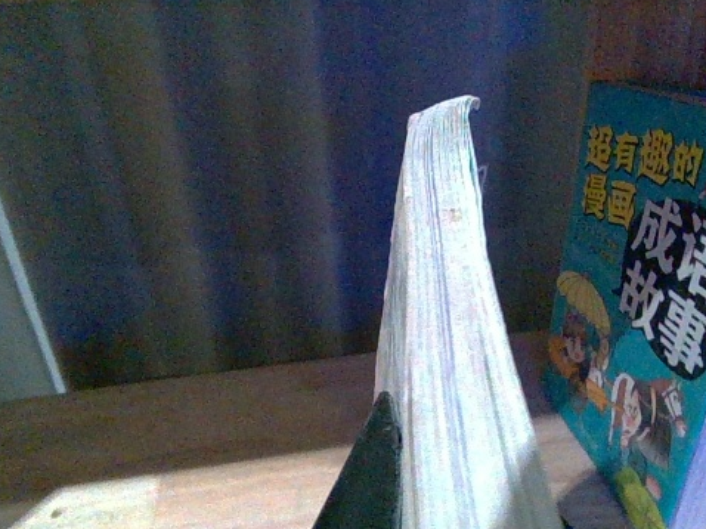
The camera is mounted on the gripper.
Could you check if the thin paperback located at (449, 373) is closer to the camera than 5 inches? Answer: Yes
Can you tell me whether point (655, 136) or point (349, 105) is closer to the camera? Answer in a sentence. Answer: Of point (349, 105) and point (655, 136), the one nearer the lens is point (655, 136).
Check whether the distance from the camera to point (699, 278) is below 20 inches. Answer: Yes
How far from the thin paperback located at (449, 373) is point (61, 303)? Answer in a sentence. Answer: The estimated distance from the thin paperback located at (449, 373) to point (61, 303) is 24.0 inches.
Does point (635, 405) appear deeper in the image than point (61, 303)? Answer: No
